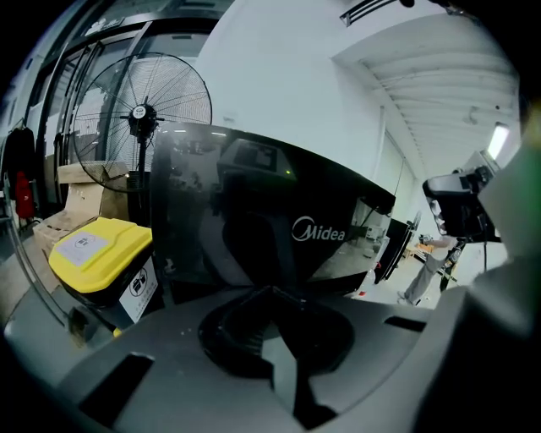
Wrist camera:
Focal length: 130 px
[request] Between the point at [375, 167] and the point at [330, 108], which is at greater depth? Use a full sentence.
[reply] Of the point at [375, 167] and the point at [330, 108], the more distant from the viewpoint is the point at [375, 167].
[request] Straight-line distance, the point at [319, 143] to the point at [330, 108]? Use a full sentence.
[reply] In the real scene, the point at [319, 143] and the point at [330, 108] are separated by 43.5 centimetres, point to point.
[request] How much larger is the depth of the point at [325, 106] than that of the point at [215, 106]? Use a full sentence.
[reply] Depth-wise, the point at [325, 106] exceeds the point at [215, 106] by 26.7 centimetres.
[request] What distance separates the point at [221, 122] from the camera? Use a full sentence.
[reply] The photo places the point at [221, 122] at a depth of 80.3 centimetres.
